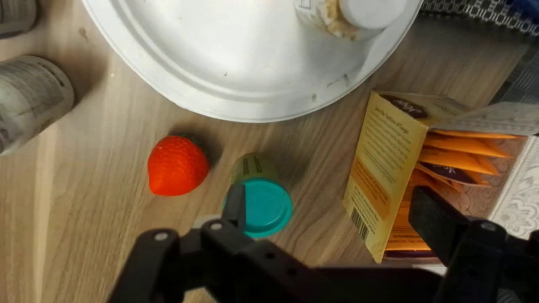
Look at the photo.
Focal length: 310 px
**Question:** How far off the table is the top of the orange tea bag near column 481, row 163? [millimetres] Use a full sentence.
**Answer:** The top of the orange tea bag near column 481, row 163 is 78 mm above the table.

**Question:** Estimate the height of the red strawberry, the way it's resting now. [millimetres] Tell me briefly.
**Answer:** The red strawberry rises 45 mm from the table.

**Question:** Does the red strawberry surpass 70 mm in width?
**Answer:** No

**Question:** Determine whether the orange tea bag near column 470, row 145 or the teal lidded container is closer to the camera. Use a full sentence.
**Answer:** Looking at the orange tea bag near column 470, row 145 and the teal lidded container, the camera sits closer to the orange tea bag.

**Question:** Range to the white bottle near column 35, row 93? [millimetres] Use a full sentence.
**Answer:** The white bottle near column 35, row 93 is at a depth of 181 mm.

